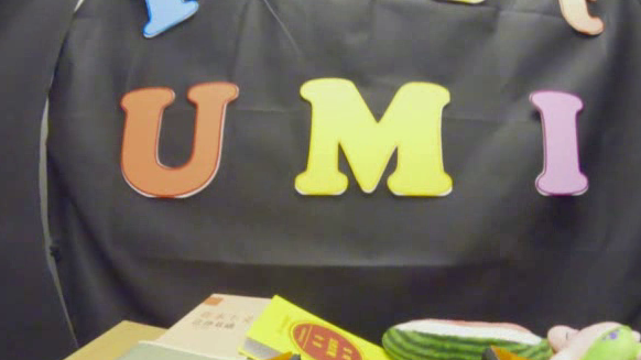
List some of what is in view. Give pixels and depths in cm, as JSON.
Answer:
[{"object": "small plush toy", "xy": [597, 350], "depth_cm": 41.3}, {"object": "watermelon-slice toy", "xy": [458, 350], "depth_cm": 47.1}, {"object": "yellow book", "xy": [327, 356], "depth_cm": 49.5}, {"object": "pale book", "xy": [217, 323], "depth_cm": 56.2}]

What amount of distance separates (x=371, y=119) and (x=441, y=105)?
7.03 inches

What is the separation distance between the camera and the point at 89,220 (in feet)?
2.764

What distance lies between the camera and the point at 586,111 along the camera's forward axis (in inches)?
30.91

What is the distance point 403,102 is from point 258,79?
14.42 inches

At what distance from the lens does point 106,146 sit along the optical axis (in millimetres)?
872

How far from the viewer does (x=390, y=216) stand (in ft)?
2.667

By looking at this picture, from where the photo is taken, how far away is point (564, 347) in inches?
19.19

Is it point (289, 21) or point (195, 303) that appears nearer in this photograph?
point (195, 303)

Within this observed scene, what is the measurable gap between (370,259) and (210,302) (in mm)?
373

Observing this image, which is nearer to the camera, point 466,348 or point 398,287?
point 466,348

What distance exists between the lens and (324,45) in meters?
0.880

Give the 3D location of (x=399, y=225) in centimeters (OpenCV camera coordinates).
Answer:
(18.0, 11.8, 80.9)

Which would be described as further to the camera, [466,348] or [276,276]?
[276,276]

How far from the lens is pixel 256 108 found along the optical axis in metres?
0.864

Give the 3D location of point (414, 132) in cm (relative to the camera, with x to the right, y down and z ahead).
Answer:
(22.0, -13.3, 83.5)

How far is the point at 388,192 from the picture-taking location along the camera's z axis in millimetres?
821

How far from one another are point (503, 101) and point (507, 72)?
10.5cm
